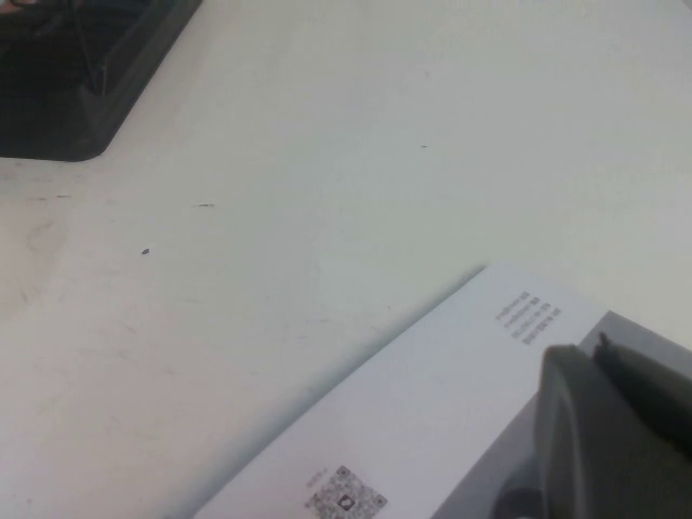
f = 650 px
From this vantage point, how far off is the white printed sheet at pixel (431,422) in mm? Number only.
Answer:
248
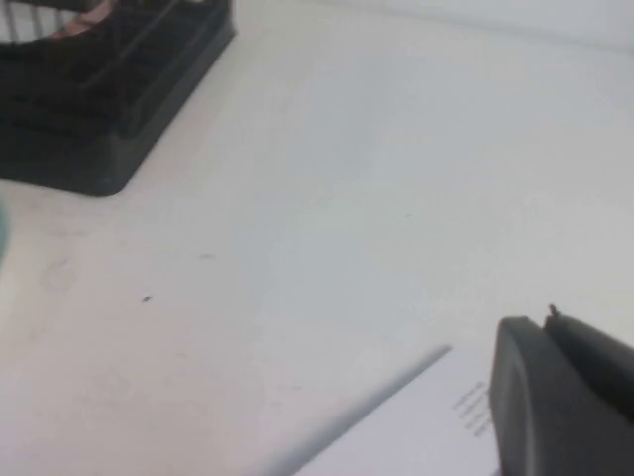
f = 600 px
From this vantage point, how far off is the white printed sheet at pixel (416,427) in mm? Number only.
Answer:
287
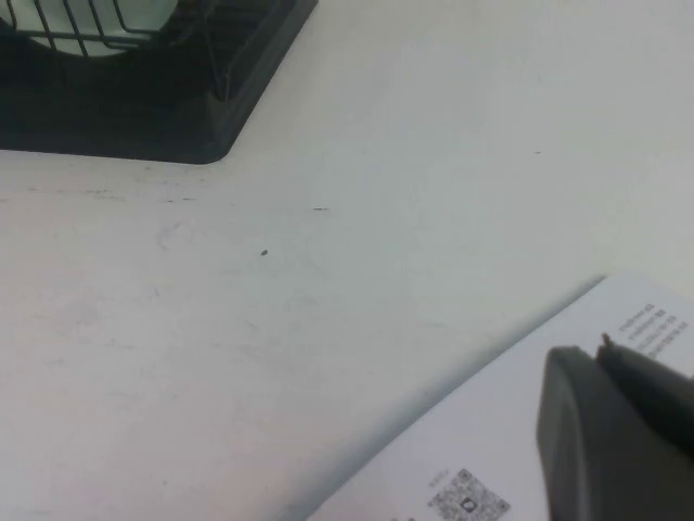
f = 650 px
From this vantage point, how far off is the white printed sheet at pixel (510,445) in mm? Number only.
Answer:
242
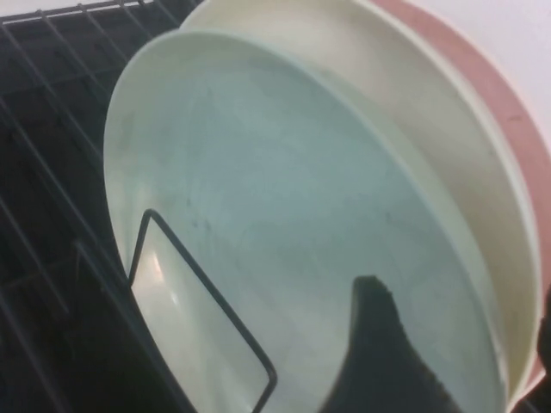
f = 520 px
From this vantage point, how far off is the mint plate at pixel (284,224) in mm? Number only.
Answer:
173
